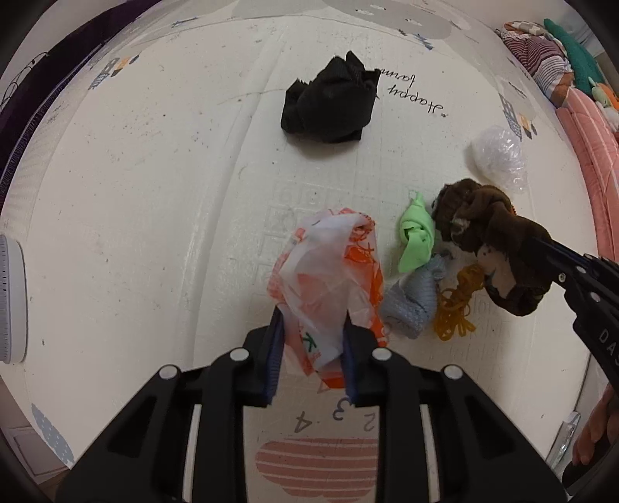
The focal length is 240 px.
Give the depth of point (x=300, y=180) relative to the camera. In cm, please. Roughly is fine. 21 cm, roughly.
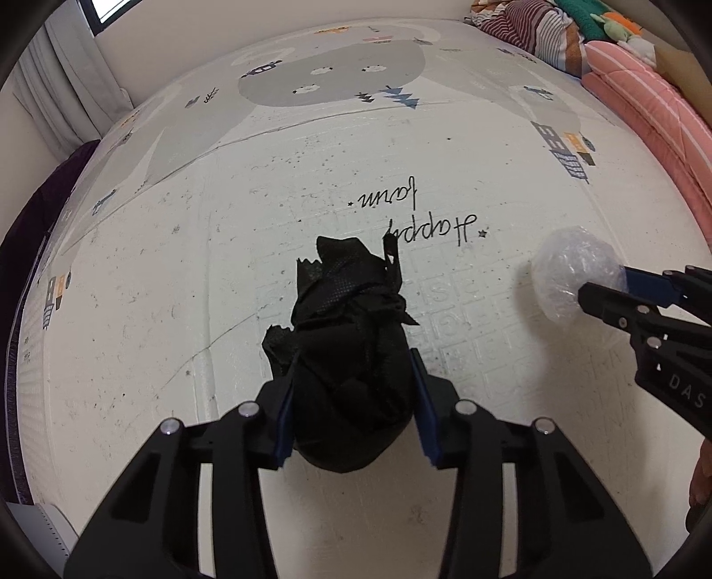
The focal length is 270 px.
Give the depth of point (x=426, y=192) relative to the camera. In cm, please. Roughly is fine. 22 cm, roughly.
